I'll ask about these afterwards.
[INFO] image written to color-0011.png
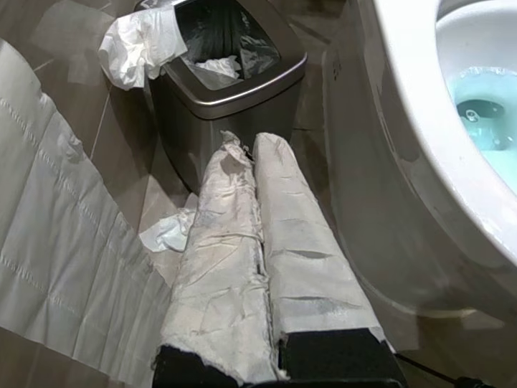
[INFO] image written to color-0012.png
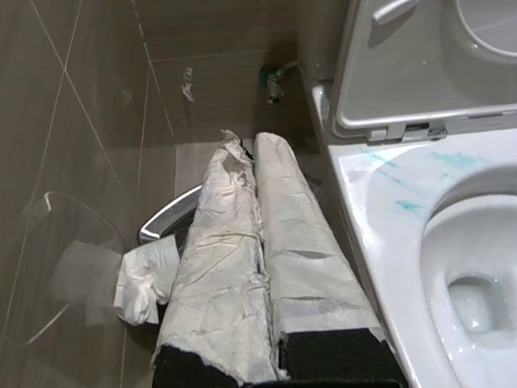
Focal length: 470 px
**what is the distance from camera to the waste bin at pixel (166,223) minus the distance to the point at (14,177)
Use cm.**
35.4 centimeters

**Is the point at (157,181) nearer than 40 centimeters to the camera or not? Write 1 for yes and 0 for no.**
0

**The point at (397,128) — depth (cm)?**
58.1 centimeters

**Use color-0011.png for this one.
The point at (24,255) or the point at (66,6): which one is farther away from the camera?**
the point at (66,6)

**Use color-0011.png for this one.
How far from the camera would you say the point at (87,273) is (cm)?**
28.5 centimeters

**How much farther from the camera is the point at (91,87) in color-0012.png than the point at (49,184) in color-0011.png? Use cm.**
31.1 centimeters

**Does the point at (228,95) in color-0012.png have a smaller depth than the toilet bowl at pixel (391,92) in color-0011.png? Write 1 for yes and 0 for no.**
0

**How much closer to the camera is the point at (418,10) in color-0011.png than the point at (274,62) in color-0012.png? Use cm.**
45.6 centimeters

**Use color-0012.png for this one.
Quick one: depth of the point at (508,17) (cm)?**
51.9 centimeters

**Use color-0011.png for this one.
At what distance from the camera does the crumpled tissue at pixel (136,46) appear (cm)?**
57.9 centimeters

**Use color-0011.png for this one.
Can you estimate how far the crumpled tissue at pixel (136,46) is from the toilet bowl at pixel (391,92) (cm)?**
32.1 centimeters

